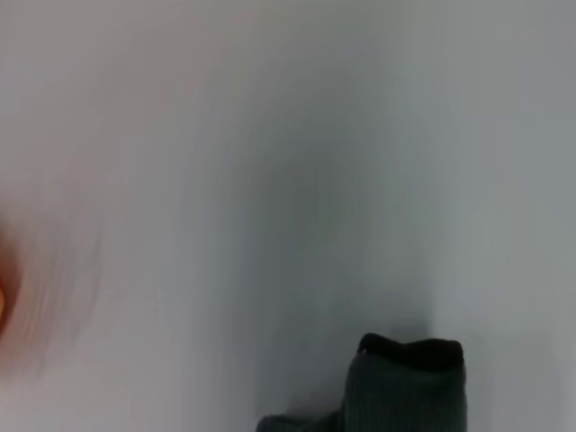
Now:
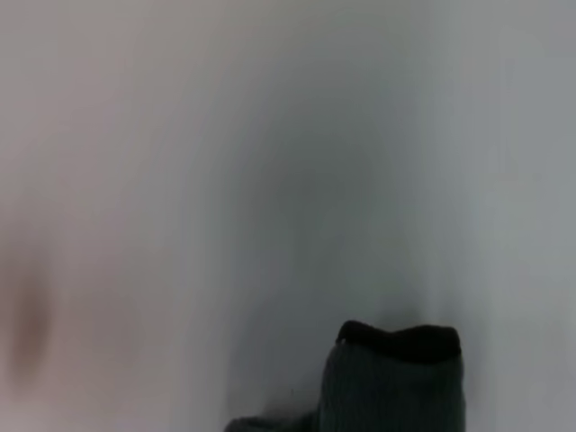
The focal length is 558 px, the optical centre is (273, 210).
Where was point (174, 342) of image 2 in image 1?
[209, 349]
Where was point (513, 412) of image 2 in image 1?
[501, 415]
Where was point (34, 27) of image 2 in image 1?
[91, 70]
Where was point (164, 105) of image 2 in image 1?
[204, 142]
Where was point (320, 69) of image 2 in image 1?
[341, 115]
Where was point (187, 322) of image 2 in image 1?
[221, 332]
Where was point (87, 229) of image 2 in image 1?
[135, 249]
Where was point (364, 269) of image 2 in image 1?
[376, 289]
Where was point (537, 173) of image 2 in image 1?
[525, 210]
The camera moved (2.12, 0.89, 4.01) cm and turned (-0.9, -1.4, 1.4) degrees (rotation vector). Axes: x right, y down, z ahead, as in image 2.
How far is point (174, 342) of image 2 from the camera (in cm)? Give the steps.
Same point in image 1: (209, 349)
Lens distortion: small
Corrected for the turn = (209, 349) rotated by (0.9, 1.4, -1.4) degrees = (226, 341)
Shift in x = 226 - 174 = 52 px
Pixels from centre = 226 - 273 = -47 px
Depth = (focal length * move right - pixels from centre * move ahead) / shift = (558 * 2.12 - (-47) * 4.01) / 52 = (1182.96 - (-188.47)) / 52 = 1371.43 / 52 = 26.4 cm
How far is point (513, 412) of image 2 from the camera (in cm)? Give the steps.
Same point in image 1: (501, 415)
Lens distortion: small
Corrected for the turn = (501, 415) rotated by (0.9, 1.4, -1.4) degrees = (521, 401)
Shift in y = 401 - 412 = -11 px
Pixels from centre = 401 - 210 = 191 px
Depth = (focal length * move down - pixels from centre * move ahead) / shift = (558 * 0.89 - 191 * 4.01) / (-11) = (496.62 - 765.91) / (-11) = -269.29 / (-11) = 24.5 cm
